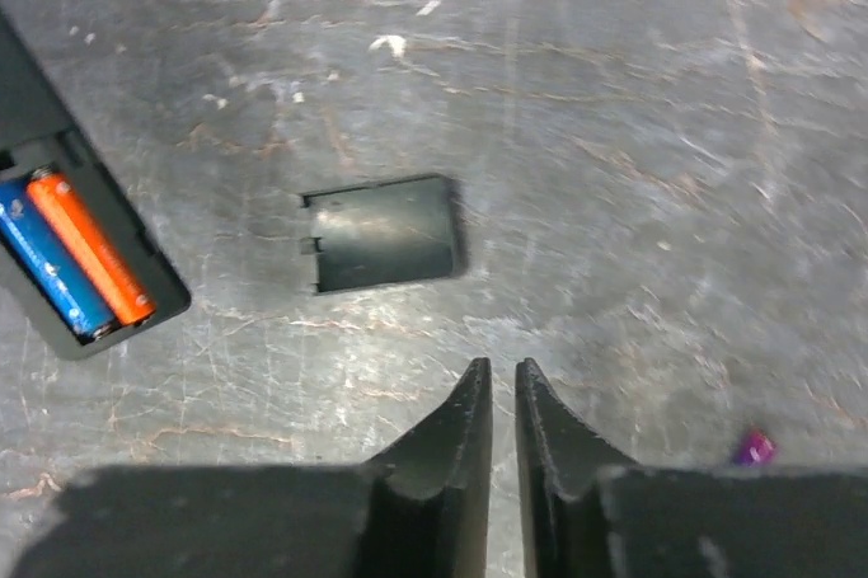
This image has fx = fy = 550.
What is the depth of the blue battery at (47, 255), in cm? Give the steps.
True size ≈ 1.0 cm
Opposite edges: (28, 268), (62, 246)
Apparent size = sqrt((62 - 28)^2 + (268 - 246)^2) = 40 px
Depth = focal length * true size / apparent size = 550 * 1.0 / 40 = 13.8 cm
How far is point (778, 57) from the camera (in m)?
0.187
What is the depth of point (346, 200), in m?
0.207
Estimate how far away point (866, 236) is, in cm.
18.8
